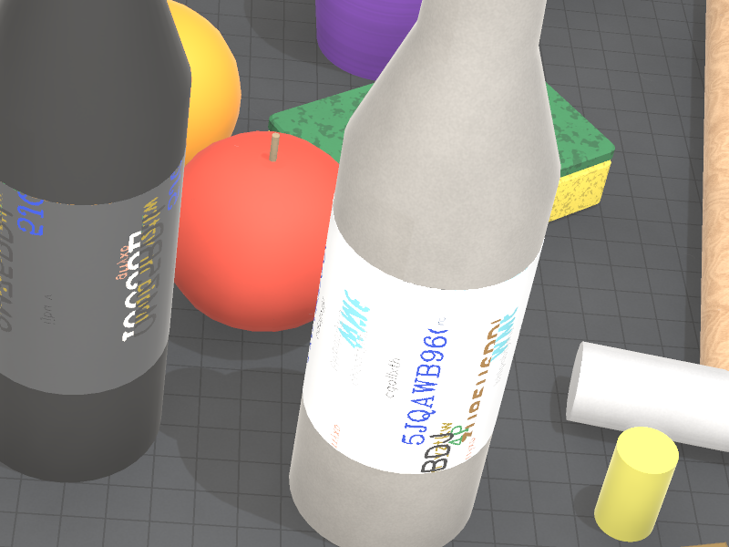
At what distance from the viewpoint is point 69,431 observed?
58.0 cm

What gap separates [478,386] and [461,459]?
32 millimetres

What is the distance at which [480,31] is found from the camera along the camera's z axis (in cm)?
47.4

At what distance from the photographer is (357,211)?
512 mm

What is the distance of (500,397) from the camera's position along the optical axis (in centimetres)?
56.8

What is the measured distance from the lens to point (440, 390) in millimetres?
541

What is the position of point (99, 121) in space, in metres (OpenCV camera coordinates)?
(-0.070, -0.040, 0.503)

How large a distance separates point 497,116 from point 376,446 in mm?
118

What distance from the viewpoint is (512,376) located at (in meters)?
0.657

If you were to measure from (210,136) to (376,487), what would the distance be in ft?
0.538

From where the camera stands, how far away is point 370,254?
515 mm

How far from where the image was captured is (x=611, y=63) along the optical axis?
2.627 ft

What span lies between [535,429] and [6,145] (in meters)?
0.217

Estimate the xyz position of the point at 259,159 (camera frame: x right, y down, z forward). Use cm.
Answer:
(-3.4, -3.7, 62.4)

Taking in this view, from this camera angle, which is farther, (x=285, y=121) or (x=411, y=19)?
(x=411, y=19)

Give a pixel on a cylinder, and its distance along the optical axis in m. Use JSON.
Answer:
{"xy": [636, 483], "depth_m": 0.591}

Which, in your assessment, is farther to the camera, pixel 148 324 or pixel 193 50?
pixel 193 50

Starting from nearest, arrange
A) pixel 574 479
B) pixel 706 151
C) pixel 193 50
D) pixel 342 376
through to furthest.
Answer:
pixel 342 376 < pixel 574 479 < pixel 193 50 < pixel 706 151
